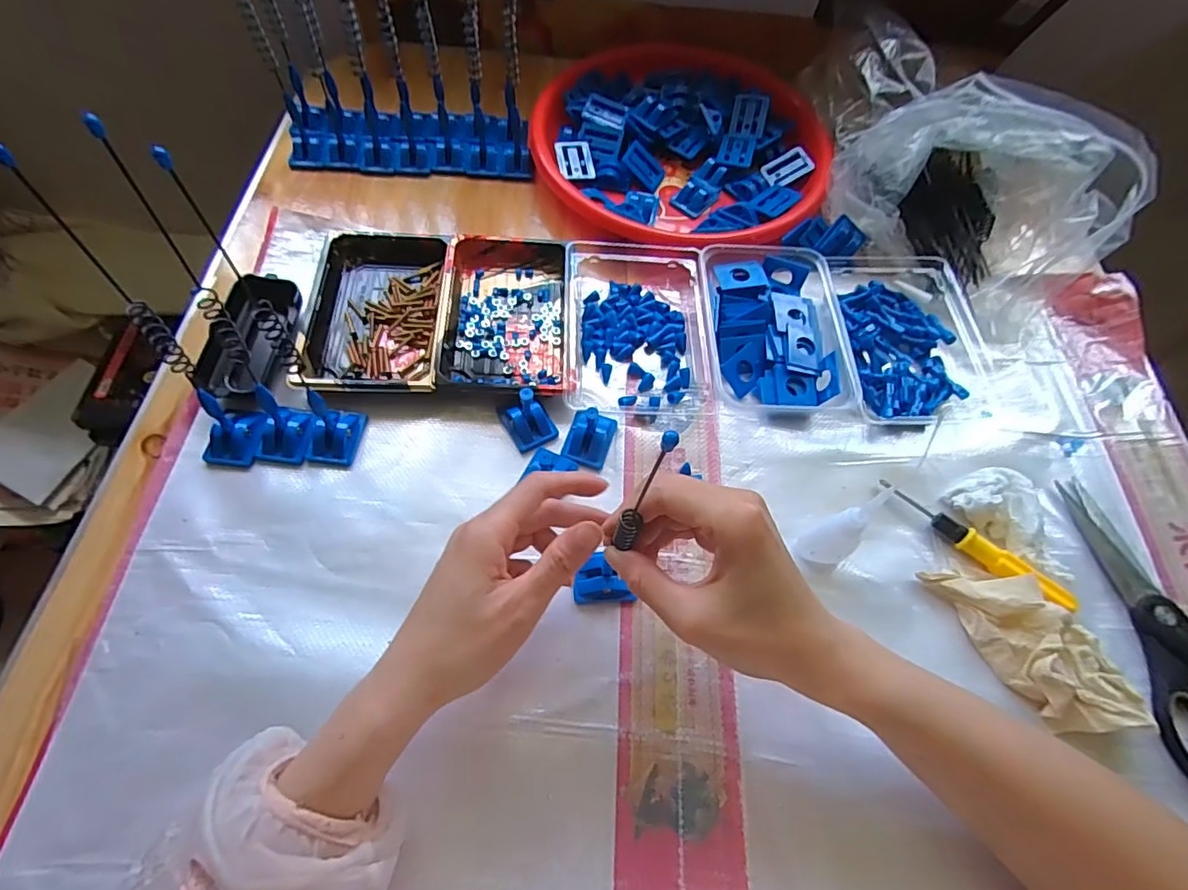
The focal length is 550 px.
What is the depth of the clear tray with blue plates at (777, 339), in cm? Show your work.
Edge pixels: (777, 247), (777, 411)
Actual span across the view ≈ 13.9 cm
Span in pixels = 411 - 247 = 164 px
Depth = focal length · actual span / span in pixels = 550 · 13.9 / 164 = 46.6 cm
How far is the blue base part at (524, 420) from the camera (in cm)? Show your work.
Edge pixels: (521, 389), (552, 440)
Actual span across the view ≈ 4.5 cm
Span in pixels = √((552 - 521)² + (440 - 389)²) = 60 px
Depth = focal length · actual span / span in pixels = 550 · 4.5 / 60 = 41.2 cm
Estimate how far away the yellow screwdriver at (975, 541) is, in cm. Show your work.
Edge pixels: (879, 485), (1078, 608)
Actual span across the view ≈ 16.8 cm
Span in pixels = √((1078 - 879)² + (608 - 485)²) = 234 px
Depth = focal length · actual span / span in pixels = 550 · 16.8 / 234 = 39.5 cm
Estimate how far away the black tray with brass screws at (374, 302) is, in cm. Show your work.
Edge pixels: (374, 233), (374, 391)
Actual span across the view ≈ 13.1 cm
Span in pixels = 391 - 233 = 158 px
Depth = focal length · actual span / span in pixels = 550 · 13.1 / 158 = 45.6 cm
